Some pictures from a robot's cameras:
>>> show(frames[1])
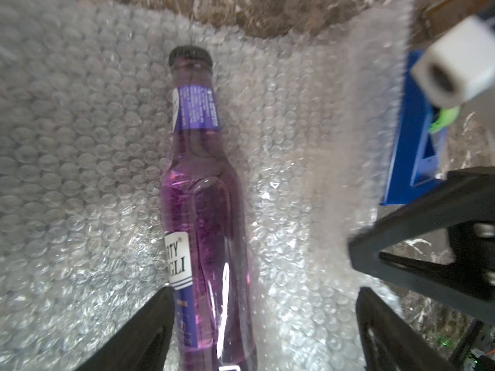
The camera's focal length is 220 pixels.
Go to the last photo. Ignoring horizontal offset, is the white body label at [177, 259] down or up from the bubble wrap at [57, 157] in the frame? down
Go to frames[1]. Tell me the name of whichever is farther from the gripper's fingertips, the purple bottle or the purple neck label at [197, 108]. the purple neck label
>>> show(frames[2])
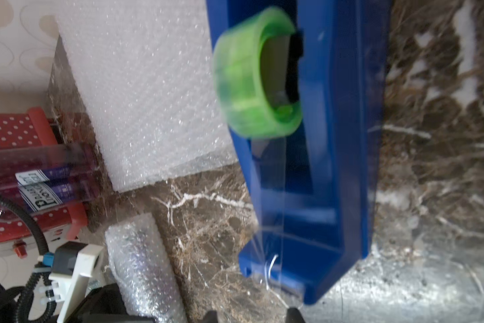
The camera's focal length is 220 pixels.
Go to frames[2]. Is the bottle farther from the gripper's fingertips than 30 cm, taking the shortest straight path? yes
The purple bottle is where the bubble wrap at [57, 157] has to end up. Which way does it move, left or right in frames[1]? right
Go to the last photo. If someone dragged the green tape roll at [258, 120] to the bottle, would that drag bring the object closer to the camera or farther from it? farther
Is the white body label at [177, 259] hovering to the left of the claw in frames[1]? yes
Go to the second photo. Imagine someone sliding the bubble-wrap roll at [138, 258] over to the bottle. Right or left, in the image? left
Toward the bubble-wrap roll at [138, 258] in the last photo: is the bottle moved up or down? down
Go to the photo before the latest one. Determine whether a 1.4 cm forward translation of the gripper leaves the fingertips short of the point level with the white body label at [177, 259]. yes
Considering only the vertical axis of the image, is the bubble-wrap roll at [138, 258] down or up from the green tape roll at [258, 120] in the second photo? down
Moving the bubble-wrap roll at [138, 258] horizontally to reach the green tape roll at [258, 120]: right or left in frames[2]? right
